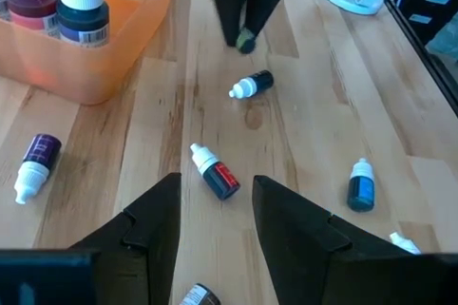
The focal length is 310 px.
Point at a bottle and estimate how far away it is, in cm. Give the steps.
Position in the image: (82, 5)
Opposite edges: (58, 5), (106, 5)
Apparent size = 106 − 58 = 48 px
True size ≈ 3.1 cm
Depth = focal length × true size / apparent size = 310 × 3.1 / 48 = 20.0 cm
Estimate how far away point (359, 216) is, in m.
0.247
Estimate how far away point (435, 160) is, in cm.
30.2
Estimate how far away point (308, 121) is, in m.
0.300
